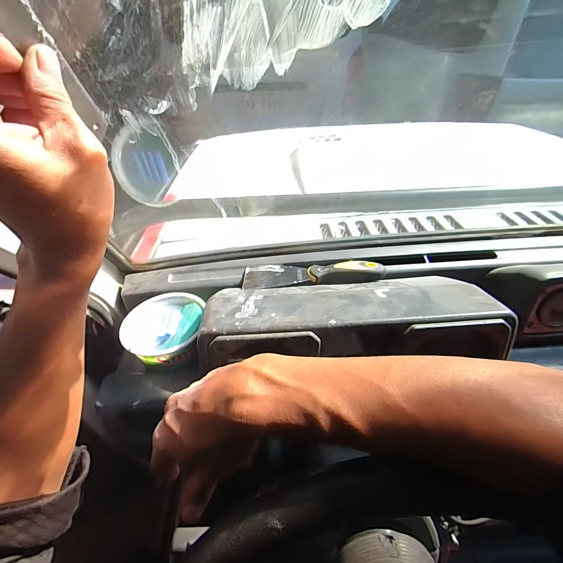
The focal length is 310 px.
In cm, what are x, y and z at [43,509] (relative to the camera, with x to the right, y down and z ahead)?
(-15.2, 14.5, 19.6)

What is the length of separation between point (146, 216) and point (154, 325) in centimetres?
25.2

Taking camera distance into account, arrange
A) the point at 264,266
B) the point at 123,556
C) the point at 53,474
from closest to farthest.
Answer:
the point at 53,474
the point at 264,266
the point at 123,556

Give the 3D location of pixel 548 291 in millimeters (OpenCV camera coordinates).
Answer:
(353, 13, 406)

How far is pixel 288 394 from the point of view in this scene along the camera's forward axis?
0.563 ft

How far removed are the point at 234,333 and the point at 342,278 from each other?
0.639 feet

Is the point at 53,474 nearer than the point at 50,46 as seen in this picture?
No

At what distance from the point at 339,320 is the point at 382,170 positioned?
75.9cm

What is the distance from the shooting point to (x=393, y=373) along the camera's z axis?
165 mm

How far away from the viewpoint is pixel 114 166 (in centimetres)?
46.6

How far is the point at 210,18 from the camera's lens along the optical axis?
15.4 cm

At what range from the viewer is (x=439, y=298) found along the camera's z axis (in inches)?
14.03

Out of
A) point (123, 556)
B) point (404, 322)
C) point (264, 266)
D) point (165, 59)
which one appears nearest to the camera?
point (165, 59)

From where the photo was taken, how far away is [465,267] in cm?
46.4

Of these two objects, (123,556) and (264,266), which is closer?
(264,266)

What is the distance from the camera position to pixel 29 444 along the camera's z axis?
0.647 feet

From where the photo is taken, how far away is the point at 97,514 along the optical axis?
1.984 ft

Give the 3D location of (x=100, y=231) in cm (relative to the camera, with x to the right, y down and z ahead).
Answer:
(-10.3, -2.8, 17.5)

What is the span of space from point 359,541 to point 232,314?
23.6 cm

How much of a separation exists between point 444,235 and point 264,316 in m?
0.397

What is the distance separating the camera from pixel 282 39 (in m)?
0.170

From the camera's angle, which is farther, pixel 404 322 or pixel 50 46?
pixel 404 322

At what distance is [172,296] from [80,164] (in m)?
0.317
